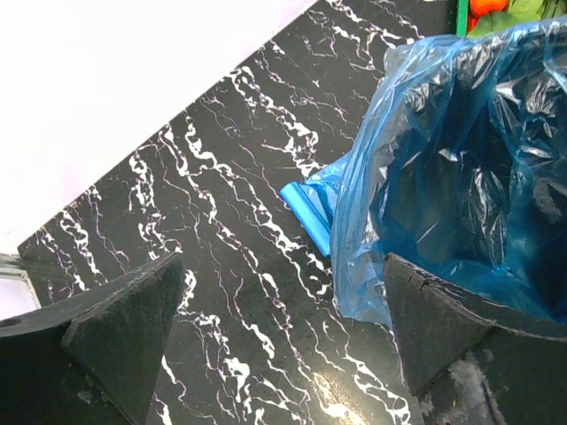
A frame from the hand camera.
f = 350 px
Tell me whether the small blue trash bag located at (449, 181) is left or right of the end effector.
right

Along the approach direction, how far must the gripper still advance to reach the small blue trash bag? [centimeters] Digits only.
15.0

